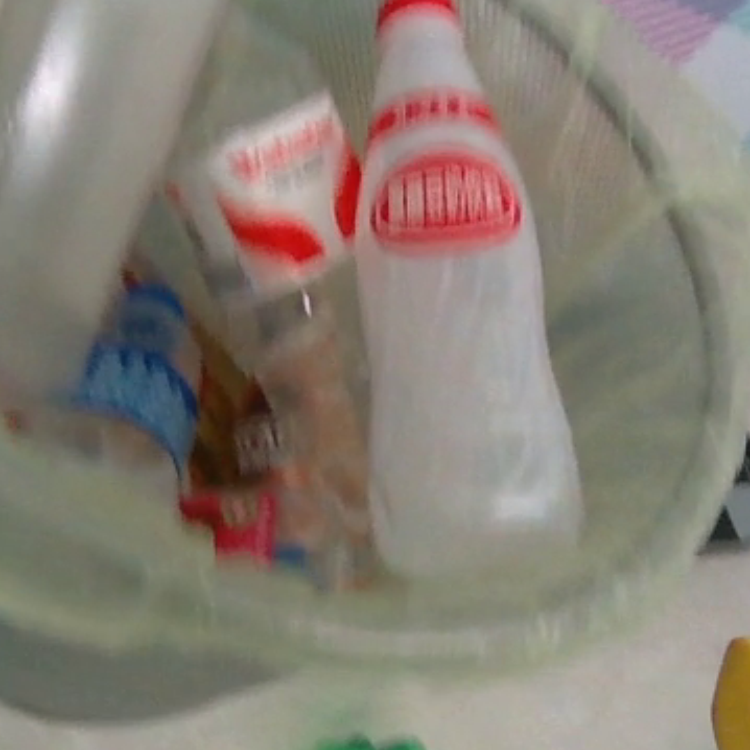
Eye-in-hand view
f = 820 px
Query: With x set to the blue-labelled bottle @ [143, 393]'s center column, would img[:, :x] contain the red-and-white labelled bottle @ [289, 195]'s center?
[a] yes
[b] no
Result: [b]
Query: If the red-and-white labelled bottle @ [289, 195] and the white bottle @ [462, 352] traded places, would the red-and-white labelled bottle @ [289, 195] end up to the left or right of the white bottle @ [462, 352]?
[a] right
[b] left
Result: [a]
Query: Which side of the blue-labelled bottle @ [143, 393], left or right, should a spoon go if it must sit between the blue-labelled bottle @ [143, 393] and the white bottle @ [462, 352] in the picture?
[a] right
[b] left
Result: [a]
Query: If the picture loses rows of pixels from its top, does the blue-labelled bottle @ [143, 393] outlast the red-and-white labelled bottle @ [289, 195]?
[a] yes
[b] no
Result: [a]
